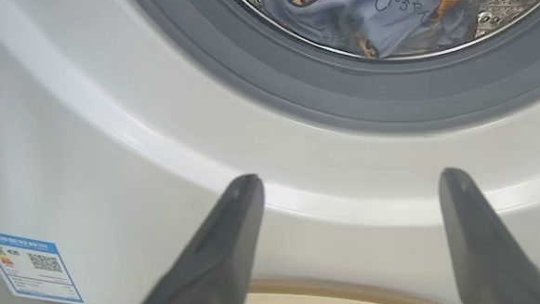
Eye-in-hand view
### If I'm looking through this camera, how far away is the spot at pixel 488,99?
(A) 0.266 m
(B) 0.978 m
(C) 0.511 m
A

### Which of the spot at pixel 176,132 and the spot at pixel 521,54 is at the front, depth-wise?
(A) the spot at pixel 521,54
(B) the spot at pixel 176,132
A

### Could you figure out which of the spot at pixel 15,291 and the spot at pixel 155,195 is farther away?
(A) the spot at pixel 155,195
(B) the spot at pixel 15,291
B

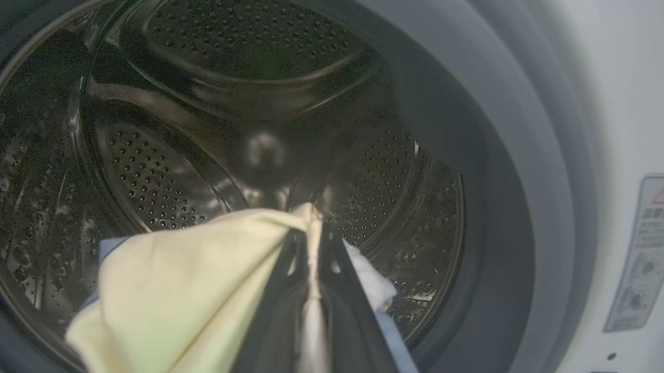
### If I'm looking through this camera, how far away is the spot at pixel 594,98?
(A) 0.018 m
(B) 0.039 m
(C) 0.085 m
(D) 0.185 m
C

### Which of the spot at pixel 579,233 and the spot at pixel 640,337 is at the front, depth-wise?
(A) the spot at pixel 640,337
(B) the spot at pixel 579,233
B

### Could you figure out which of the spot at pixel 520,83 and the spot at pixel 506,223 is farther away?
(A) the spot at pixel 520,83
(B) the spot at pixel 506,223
B

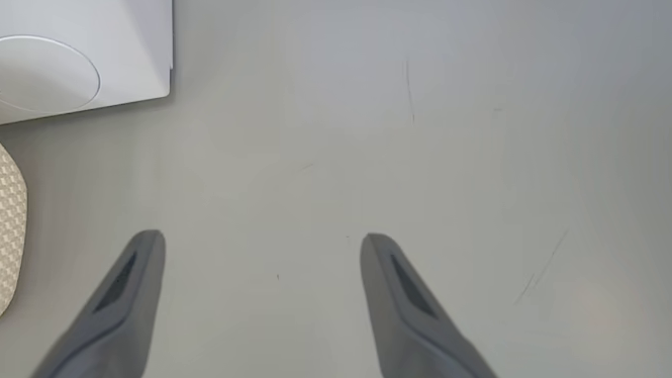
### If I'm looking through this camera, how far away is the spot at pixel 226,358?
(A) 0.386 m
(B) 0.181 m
A

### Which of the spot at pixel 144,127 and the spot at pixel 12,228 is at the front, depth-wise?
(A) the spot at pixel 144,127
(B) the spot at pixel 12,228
B

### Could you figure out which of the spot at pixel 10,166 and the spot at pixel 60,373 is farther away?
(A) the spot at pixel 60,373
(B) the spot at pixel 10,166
B

